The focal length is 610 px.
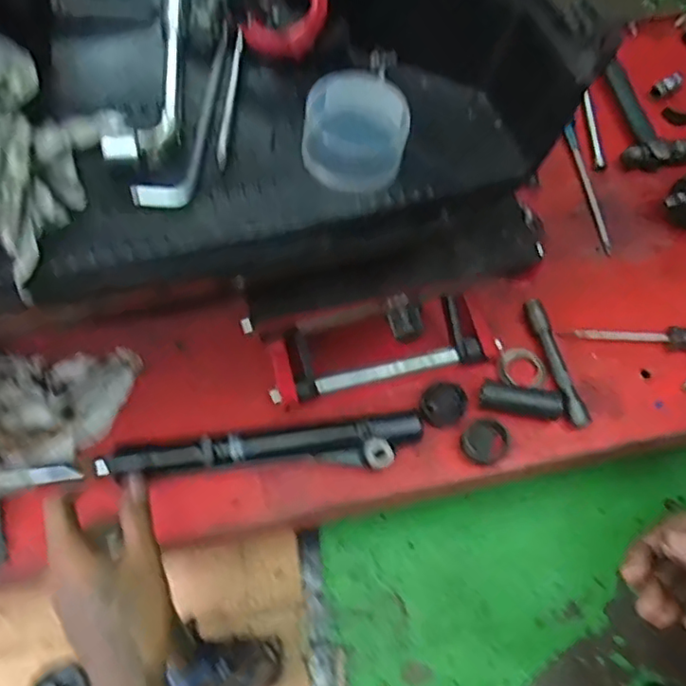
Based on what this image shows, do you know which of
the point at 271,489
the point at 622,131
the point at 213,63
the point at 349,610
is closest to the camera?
the point at 213,63

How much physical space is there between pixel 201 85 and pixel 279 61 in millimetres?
52

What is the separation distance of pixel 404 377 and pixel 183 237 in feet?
1.174

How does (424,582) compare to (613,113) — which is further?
(613,113)

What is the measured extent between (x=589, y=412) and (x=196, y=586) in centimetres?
46.1

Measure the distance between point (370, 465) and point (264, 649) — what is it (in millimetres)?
222

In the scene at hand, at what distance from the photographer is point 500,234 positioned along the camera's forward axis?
473 mm

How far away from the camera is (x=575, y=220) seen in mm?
753

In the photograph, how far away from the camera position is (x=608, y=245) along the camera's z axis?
732 millimetres

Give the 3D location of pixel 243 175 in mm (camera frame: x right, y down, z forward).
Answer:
(-57, -96, 353)

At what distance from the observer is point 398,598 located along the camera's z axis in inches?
27.10

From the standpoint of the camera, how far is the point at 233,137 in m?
0.360

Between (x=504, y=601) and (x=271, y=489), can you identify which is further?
(x=504, y=601)

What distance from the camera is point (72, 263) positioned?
31.6 centimetres

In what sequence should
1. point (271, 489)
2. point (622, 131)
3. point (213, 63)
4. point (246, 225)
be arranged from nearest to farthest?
point (246, 225)
point (213, 63)
point (271, 489)
point (622, 131)

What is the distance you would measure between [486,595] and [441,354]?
0.281 metres

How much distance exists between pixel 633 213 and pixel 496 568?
1.502 feet

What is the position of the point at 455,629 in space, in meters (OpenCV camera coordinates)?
(0.123, 0.313, 0.672)

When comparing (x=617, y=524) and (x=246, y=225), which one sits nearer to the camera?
(x=246, y=225)

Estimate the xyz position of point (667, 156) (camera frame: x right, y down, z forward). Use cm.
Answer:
(39.9, -22.9, 75.8)

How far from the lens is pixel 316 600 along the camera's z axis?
0.687 m

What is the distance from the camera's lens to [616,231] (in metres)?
0.739

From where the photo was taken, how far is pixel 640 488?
73.9cm
